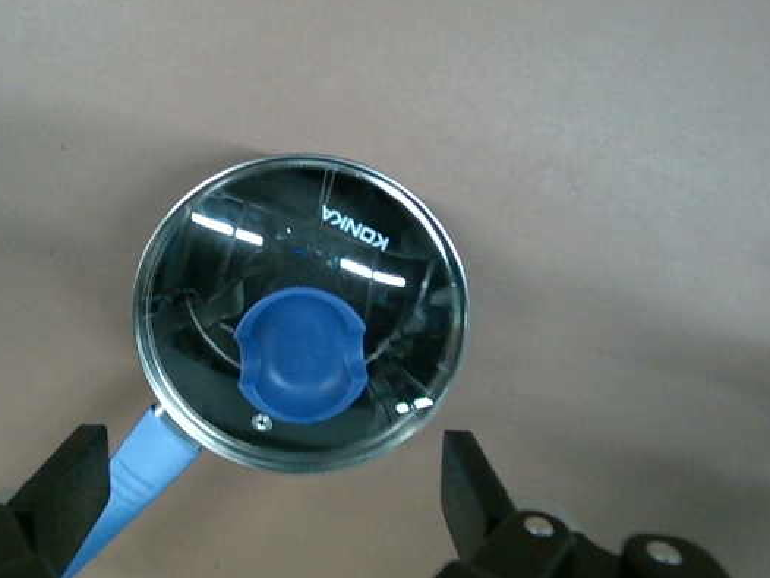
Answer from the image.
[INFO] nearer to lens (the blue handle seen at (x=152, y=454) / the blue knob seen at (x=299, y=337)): The blue knob.
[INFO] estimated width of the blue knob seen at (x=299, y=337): 2.1 inches.
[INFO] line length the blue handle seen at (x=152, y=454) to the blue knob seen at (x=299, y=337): 4.9 inches.
